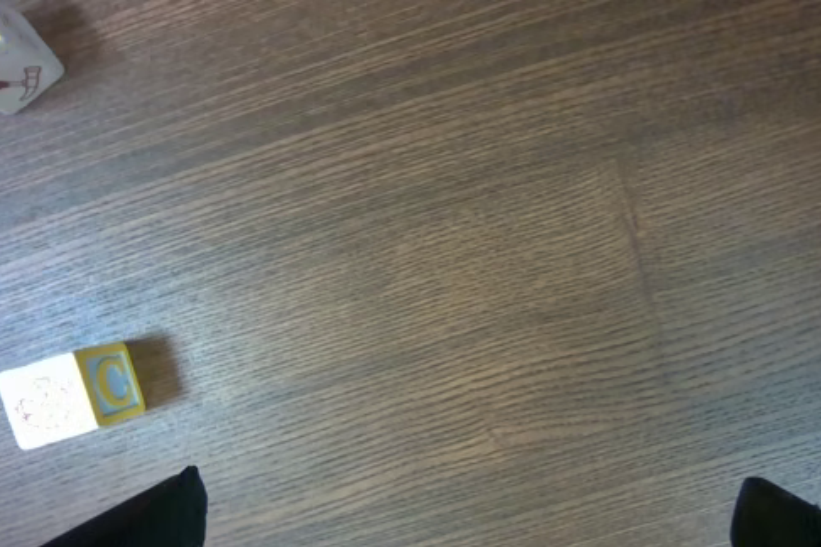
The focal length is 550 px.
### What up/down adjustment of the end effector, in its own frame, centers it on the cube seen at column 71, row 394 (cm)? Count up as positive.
-3.9

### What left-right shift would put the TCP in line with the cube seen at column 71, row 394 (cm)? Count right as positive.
-14.3

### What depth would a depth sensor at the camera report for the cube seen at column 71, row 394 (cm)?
19.4

